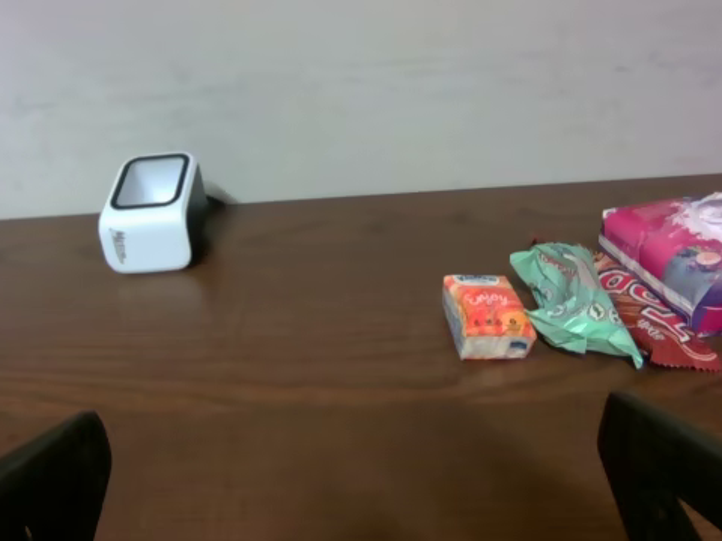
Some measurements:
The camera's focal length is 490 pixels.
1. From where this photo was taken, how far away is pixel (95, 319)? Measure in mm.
Roughly 427 millimetres.
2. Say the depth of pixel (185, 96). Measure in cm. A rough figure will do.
55 centimetres, roughly.
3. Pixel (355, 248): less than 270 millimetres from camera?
No
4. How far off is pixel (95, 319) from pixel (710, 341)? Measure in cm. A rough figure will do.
Roughly 49 centimetres.
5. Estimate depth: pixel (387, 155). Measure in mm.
Depth: 591 millimetres.
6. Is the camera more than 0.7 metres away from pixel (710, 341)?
No
